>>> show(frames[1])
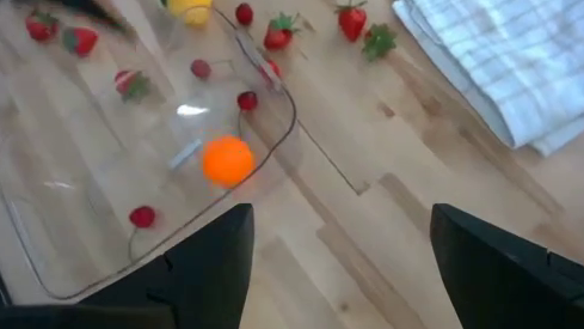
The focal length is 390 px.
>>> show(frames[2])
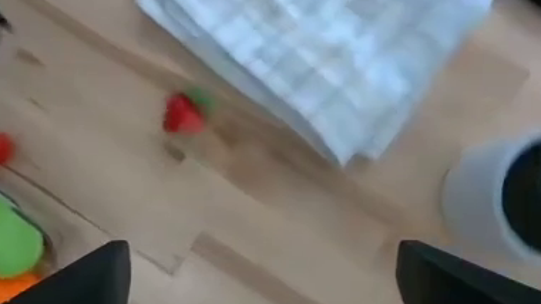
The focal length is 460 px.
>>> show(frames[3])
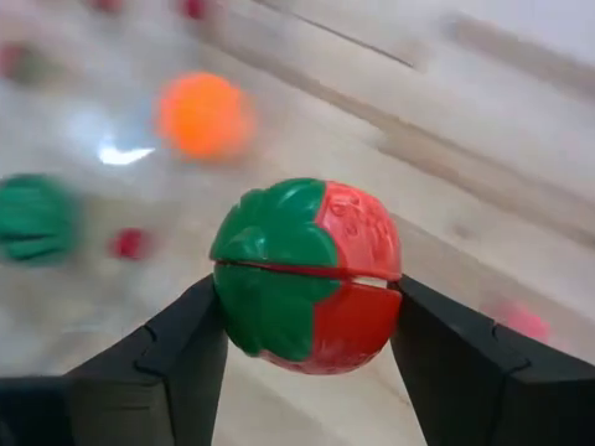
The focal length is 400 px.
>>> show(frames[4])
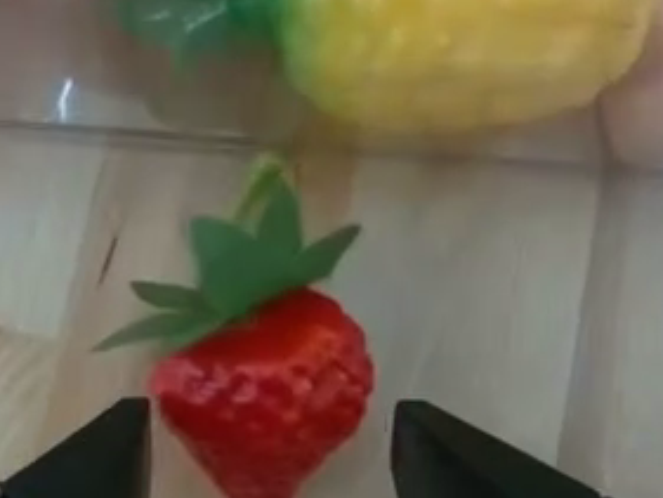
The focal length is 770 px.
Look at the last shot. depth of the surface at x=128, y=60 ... 13.4 cm.
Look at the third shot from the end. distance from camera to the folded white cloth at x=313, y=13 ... 37.8 cm.
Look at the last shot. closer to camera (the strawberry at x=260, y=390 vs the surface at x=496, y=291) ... The strawberry at x=260, y=390.
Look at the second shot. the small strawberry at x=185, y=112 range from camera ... 37.6 cm.
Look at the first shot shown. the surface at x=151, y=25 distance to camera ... 50.6 cm.
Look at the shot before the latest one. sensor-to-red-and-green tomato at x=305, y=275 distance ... 8.0 cm.
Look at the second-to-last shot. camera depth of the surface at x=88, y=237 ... 28.9 cm.
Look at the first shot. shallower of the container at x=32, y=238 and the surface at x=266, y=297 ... The surface at x=266, y=297.
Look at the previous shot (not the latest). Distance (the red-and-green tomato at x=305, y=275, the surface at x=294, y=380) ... 19.6 cm.
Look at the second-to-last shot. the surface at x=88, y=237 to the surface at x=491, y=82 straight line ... 29.3 cm.
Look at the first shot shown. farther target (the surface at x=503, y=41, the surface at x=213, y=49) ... The surface at x=213, y=49.
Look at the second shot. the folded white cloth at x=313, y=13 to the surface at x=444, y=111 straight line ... 13.7 cm.
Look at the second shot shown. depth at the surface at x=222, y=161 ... 37.5 cm.
